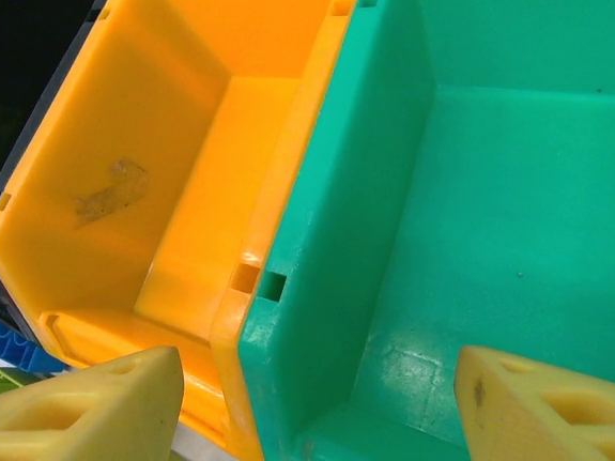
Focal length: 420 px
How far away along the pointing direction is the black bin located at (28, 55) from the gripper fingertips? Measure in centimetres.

20.7 centimetres

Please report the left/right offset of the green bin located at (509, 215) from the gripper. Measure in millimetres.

right 75 millimetres

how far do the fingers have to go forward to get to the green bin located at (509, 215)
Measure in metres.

0.077 metres

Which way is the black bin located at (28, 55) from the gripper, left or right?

left

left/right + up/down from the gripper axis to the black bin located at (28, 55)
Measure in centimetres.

left 18.0 centimetres, up 4.6 centimetres

